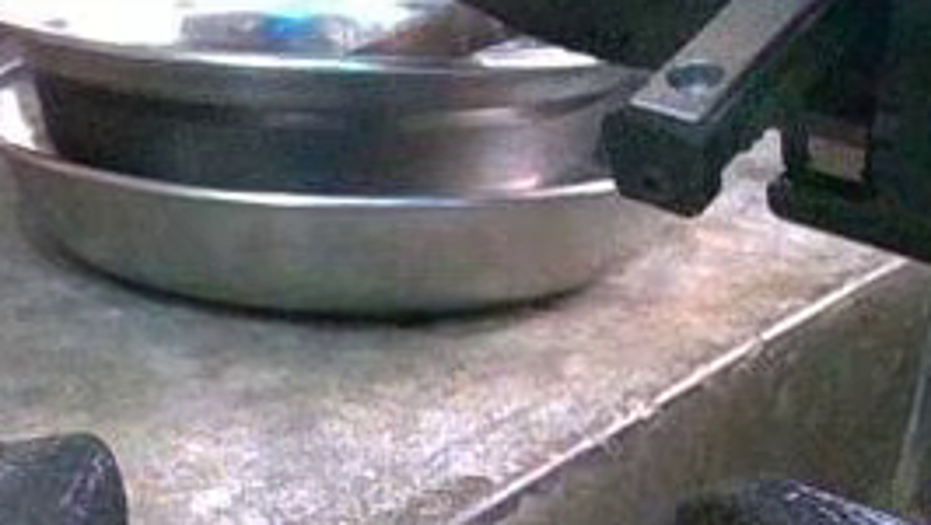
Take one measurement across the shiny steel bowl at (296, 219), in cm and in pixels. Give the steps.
True size: about 11.9 cm
Edge pixels: (8, 164), (592, 276)
Size in the image = sqrt((592 - 8)^2 + (276 - 164)^2) = 595 px
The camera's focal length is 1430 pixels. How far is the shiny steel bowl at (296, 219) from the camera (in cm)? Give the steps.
Distance from the camera = focal length * true size / size in the image = 1430 * 11.9 / 595 = 28.6 cm
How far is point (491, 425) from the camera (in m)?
0.241
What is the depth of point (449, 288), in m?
0.271
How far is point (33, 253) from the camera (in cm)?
31.6
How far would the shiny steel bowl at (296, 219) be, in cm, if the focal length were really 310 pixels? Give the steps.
Distance from the camera = focal length * true size / size in the image = 310 * 11.9 / 595 = 6.2 cm
